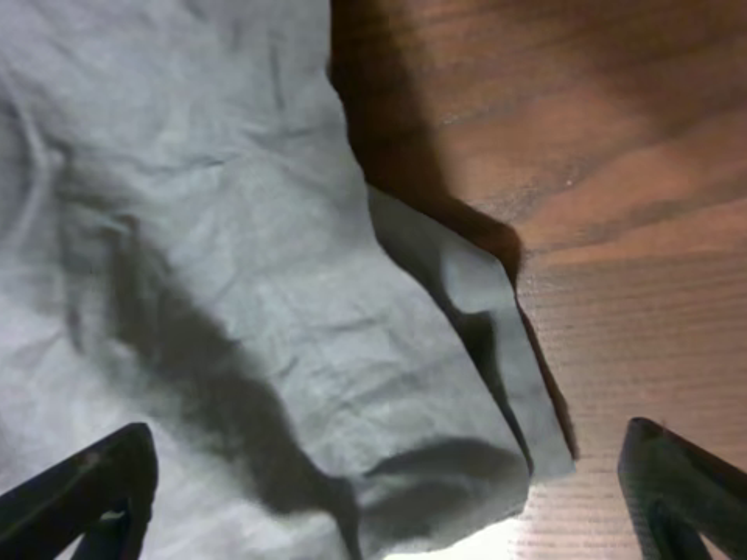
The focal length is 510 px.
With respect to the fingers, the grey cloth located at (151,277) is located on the left.
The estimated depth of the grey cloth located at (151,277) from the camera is 0.215 metres.
